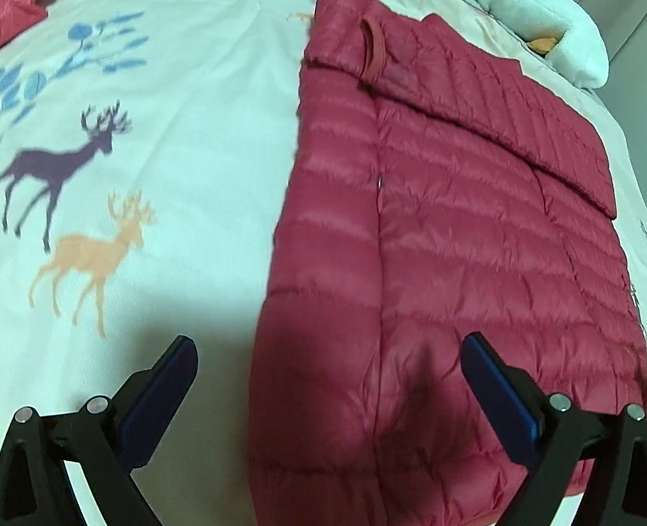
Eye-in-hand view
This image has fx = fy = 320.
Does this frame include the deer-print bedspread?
yes
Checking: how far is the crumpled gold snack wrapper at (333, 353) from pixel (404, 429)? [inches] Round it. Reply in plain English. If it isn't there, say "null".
null
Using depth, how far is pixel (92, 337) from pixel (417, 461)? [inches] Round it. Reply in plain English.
Somewhere around 6 inches.
